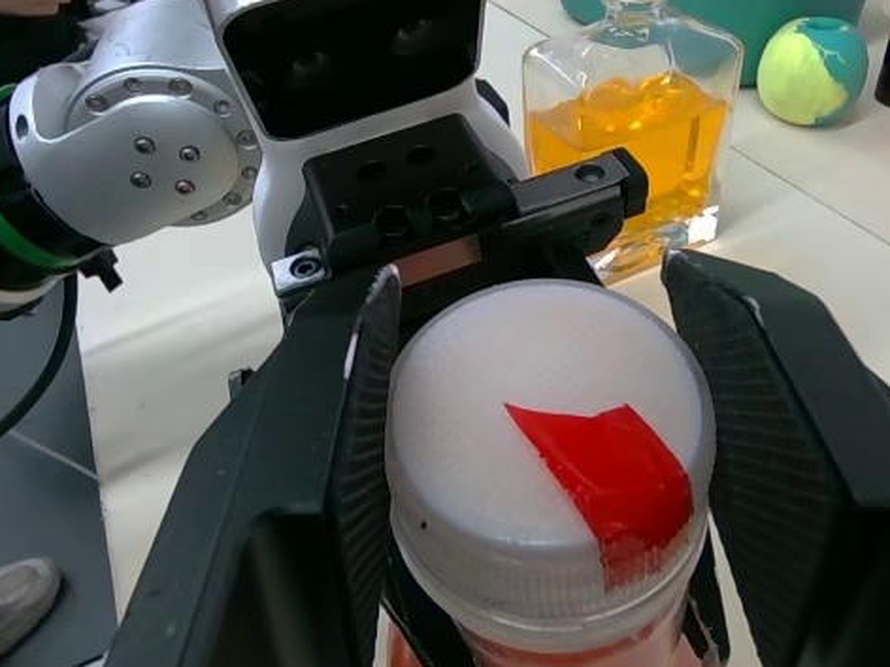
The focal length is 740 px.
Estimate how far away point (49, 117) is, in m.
0.20
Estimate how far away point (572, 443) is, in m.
0.08
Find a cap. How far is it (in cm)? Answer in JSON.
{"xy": [545, 464], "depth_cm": 7.8}
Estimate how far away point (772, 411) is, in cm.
6.7
